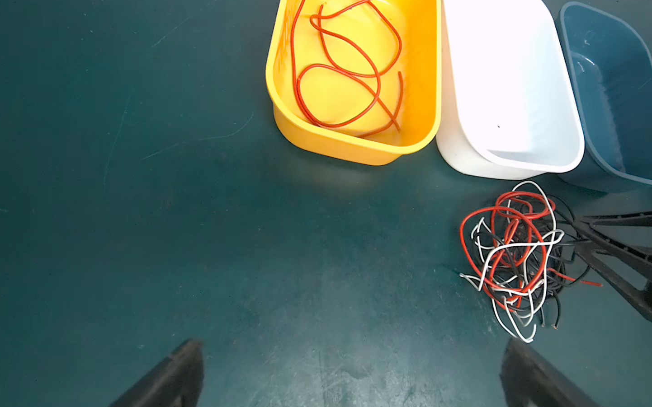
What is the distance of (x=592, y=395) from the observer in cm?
31.3

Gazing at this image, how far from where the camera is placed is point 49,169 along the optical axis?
0.261m

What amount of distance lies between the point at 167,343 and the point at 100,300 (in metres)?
0.058

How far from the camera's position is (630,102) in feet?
1.318

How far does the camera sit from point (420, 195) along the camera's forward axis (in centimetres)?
32.8

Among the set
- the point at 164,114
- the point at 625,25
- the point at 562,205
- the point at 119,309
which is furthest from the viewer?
the point at 625,25

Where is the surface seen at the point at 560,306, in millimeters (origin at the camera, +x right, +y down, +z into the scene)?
(263, 108, 324)

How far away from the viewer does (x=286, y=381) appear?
25.9cm

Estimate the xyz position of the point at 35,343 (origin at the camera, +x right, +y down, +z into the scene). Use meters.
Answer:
(-0.200, 0.091, 0.234)

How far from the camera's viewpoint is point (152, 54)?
302mm

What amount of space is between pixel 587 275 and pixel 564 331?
0.077 m

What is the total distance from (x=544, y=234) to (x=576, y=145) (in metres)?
0.101

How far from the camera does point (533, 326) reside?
318mm

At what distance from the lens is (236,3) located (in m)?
0.337

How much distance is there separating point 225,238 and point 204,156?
0.075 meters

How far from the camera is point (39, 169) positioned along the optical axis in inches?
10.23

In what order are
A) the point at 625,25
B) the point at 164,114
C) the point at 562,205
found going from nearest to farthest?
the point at 164,114
the point at 562,205
the point at 625,25

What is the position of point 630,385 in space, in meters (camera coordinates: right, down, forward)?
(0.344, 0.193, 0.325)

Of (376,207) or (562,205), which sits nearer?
(376,207)

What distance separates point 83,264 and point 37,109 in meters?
0.131

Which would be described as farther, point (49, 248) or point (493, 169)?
point (493, 169)

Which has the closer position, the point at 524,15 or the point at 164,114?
the point at 164,114

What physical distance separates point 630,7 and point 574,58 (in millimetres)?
270
